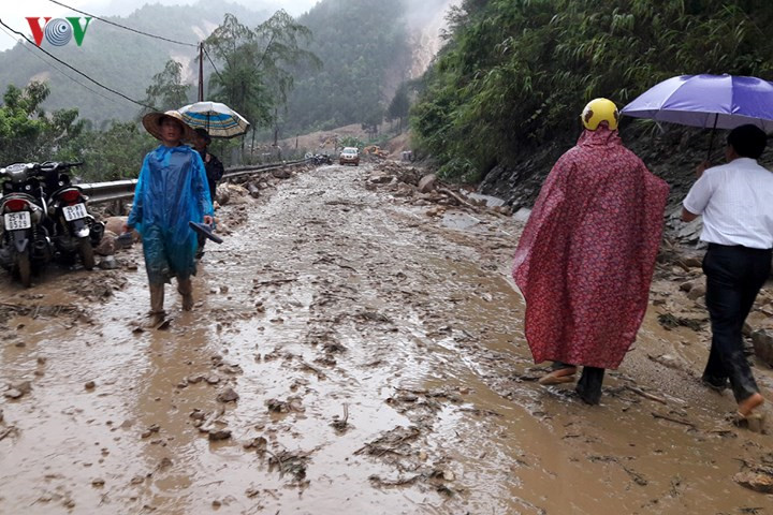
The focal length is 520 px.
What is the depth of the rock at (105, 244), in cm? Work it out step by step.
Endpoints: (107, 230), (107, 256)
Actual size ≈ 31.5 cm
Size in pixels = 256 - 230 = 26 px
Distance from the camera = focal length × actual size / size in pixels = 520 × 31.5 / 26 = 630.0 cm
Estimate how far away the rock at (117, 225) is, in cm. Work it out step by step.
Endpoints: (105, 225), (126, 225)
Actual size ≈ 28.2 cm
Size in pixels = 126 - 105 = 21 px
Distance from the camera = focal length × actual size / size in pixels = 520 × 28.2 / 21 = 698.3 cm
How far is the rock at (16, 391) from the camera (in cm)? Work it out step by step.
Endpoints: (3, 394), (32, 387)
Actual size ≈ 17.1 cm
Size in pixels = √((32 - 3)² + (394 - 387)²) = 30 px
Distance from the camera = focal length × actual size / size in pixels = 520 × 17.1 / 30 = 296.4 cm
